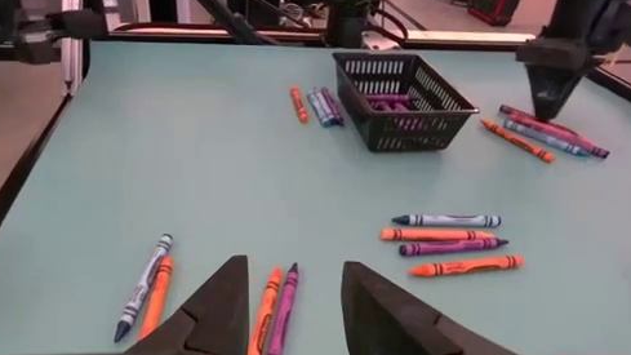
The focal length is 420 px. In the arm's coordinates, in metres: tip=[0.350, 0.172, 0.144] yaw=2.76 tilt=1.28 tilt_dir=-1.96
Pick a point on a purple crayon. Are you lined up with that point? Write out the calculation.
Purple crayon: pixel (289, 288)
Where the gripper would land if lowered vertically: below the picture
Gap right in the picture ≈ 0.009 m
Gap up in the picture ≈ 0.116 m
Picture right, in the arm's axes = (cos(yaw), sin(yaw)) = (cos(2.76), sin(2.76)) = (-0.928, 0.372)
Picture up, in the arm's axes = (-sin(yaw), cos(yaw)) = (-0.372, -0.928)
Move = gap right × picture right + gap up × picture up = 0.009 × (-0.928, 0.372) + 0.116 × (-0.372, -0.928) = (-0.052, -0.104) m
New position = tip + move = (0.350, 0.172) + (-0.052, -0.104) = (0.298, 0.068) m
Distance to move = √((-0.052)² + (-0.104)²) = 0.116 m
Lined up (within 0.02 m)? 0.116 ≥ 0.02, so no
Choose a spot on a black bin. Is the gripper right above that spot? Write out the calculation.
Black bin: pixel (421, 128)
Where the gripper would land if lowered vertically: below the picture
Gap right in the picture ≈ 0.144 m
Gap up in the picture ≈ 0.296 m
Picture right, in the arm's axes = (cos(yaw), sin(yaw)) = (cos(2.76), sin(2.76)) = (-0.928, 0.372)
Picture up, in the arm's axes = (-sin(yaw), cos(yaw)) = (-0.372, -0.928)
Move = gap right × picture right + gap up × picture up = 0.144 × (-0.928, 0.372) + 0.296 × (-0.372, -0.928) = (-0.244, -0.221) m
New position = tip + move = (0.350, 0.172) + (-0.244, -0.221) = (0.106, -0.049) m
Distance to move = √((-0.244)² + (-0.221)²) = 0.329 m
Lined up (within 0.02 m)? 0.329 ≥ 0.02, so no
